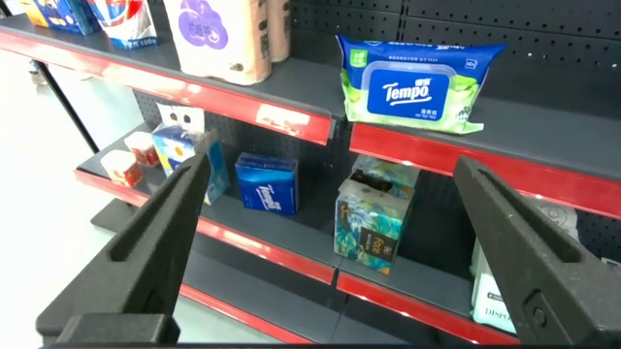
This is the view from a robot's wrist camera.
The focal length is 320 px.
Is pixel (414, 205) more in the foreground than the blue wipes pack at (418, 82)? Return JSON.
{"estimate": false}

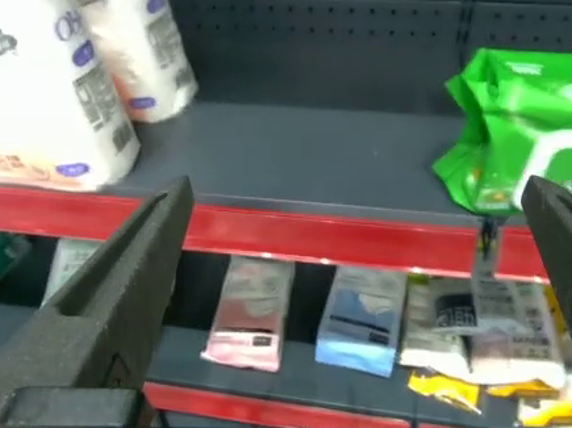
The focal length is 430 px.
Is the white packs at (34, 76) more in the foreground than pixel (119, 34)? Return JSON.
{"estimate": true}

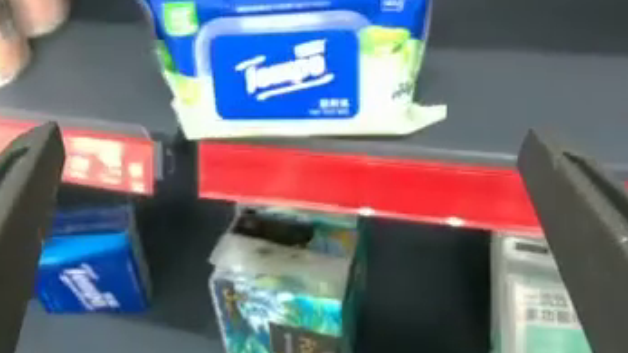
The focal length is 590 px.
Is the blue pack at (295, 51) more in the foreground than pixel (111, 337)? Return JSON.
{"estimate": true}

